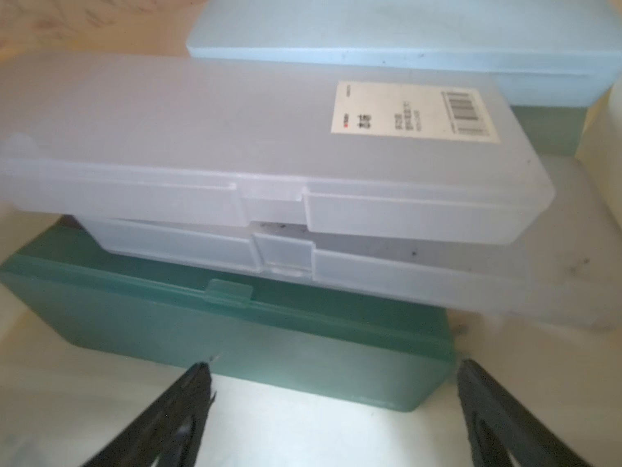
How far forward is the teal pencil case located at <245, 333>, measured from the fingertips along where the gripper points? About 2.6 centimeters.
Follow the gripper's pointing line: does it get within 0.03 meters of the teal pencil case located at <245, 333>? No
